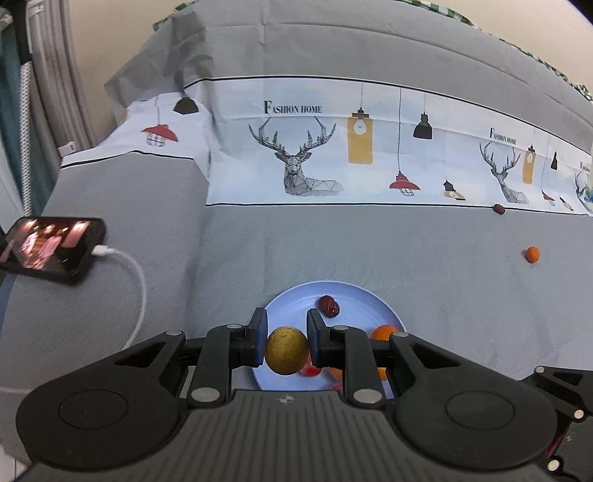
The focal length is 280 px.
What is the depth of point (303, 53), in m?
0.473
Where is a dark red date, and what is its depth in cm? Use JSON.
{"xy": [328, 305], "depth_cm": 35.4}
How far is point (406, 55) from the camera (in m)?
0.474
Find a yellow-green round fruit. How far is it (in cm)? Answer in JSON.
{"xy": [286, 349], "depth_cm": 12.7}
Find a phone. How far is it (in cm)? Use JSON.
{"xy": [51, 244], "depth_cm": 20.2}
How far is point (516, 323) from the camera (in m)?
0.341
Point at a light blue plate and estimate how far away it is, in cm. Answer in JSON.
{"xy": [292, 300], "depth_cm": 36.3}
